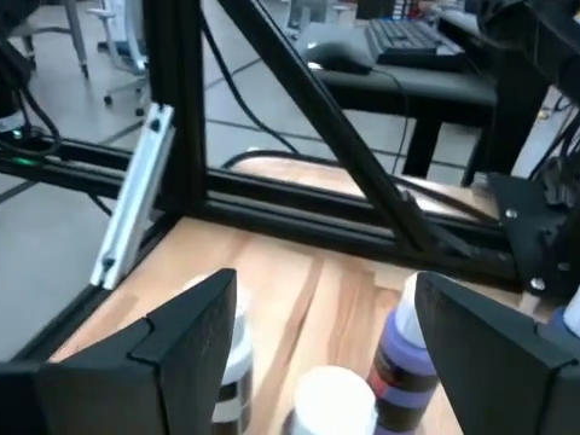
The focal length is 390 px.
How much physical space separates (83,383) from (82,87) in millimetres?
3836

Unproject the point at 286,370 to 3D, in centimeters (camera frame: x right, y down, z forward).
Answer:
(-0.2, 9.8, 25.0)

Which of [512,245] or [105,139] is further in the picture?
[105,139]

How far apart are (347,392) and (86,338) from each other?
0.662 feet

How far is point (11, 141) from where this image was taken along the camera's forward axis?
16.79 inches

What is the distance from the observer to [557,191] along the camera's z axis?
0.404 m

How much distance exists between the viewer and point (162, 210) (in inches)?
14.92

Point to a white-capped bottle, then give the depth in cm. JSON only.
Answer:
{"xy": [326, 402], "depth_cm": 12.6}

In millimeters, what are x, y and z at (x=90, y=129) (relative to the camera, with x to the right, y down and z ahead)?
(-1314, -575, 2579)

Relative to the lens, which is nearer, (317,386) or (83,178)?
(317,386)

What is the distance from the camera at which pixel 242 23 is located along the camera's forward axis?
0.902 ft

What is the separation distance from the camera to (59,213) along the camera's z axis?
1.769 meters

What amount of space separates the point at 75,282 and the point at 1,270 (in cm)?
28.8

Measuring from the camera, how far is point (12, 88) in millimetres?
413

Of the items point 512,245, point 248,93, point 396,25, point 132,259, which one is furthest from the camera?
point 248,93

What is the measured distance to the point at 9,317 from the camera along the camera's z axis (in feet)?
4.138

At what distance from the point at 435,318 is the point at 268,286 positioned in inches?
8.96

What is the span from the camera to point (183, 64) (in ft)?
1.005

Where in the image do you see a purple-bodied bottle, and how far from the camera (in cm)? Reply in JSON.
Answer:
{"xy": [400, 351], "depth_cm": 18.0}
